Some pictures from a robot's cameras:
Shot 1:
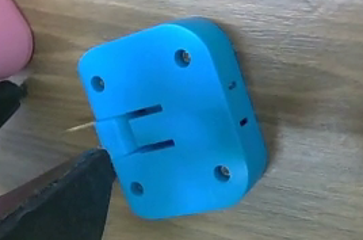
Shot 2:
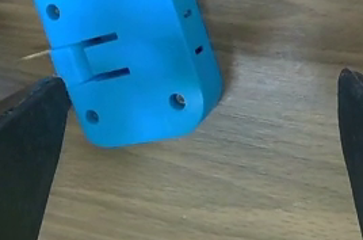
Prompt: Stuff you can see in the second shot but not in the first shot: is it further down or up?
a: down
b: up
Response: a

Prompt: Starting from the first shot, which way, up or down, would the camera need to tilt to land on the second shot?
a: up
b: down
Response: b

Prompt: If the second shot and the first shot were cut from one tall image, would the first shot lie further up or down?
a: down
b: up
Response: b

